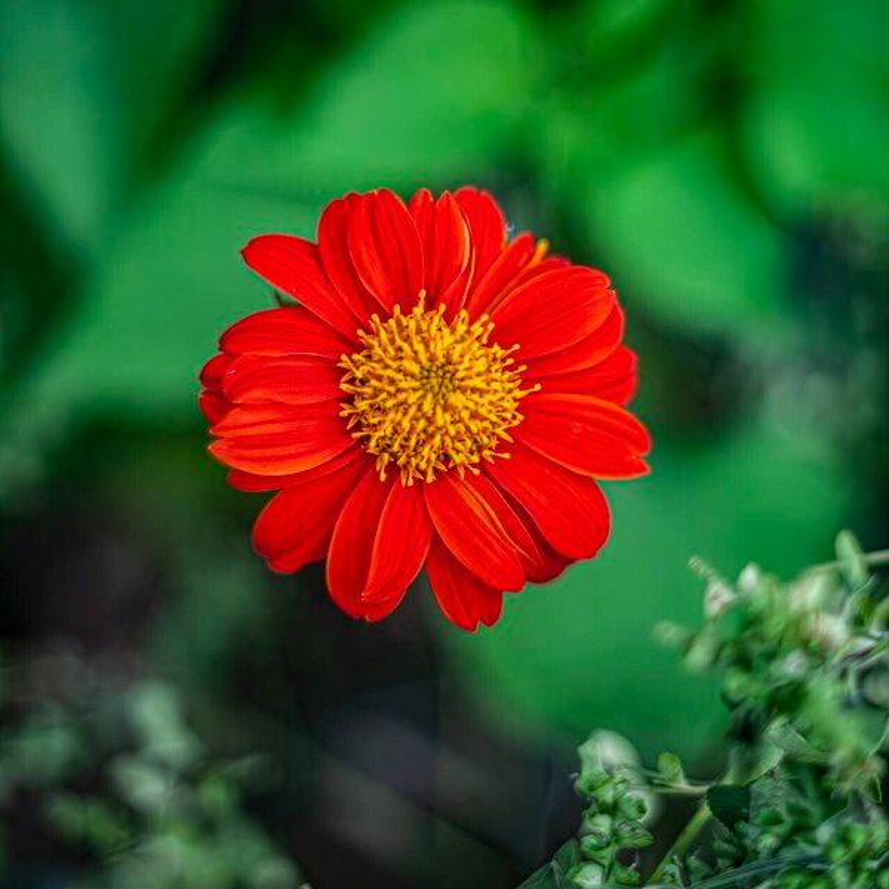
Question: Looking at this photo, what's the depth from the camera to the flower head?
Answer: roughly 30.7 cm

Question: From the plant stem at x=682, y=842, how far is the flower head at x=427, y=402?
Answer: roughly 8.1 cm

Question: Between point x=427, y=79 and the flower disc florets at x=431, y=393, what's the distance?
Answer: roughly 16.6 cm

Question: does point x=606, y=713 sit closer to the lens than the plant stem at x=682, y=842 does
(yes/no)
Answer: no

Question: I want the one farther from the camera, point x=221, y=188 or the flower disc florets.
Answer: point x=221, y=188

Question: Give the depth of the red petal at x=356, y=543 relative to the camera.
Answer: roughly 29.0 cm

